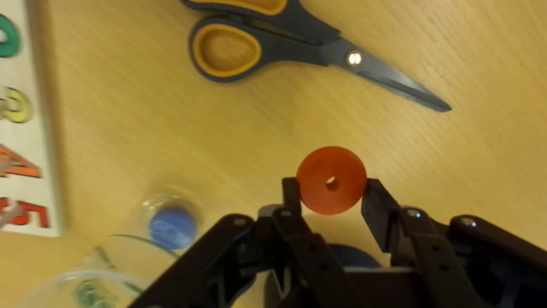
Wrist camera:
After a horizontal flip of the picture, which one should I tell a viewer is the rightmost, the round blue block located at <172, 227> or the round orange block located at <331, 173>? -> the round blue block
From the camera's view, the round orange block located at <331, 173> is on which side of the round blue block located at <172, 227>: right or left? -> right
If a waterline drawn on the image rose steadily from its bottom edge, which of the scissors or the round orange block located at <331, 173> would it reach last? -> the scissors
